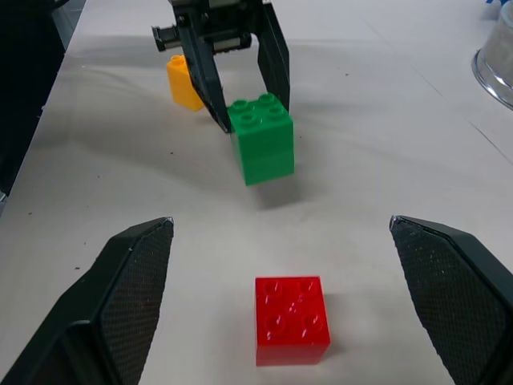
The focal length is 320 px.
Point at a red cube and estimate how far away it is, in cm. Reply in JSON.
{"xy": [292, 332], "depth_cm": 12.7}
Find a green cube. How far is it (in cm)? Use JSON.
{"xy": [262, 124], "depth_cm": 16.9}
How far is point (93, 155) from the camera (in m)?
0.24
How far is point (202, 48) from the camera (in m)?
0.18
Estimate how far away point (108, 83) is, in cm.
30.4
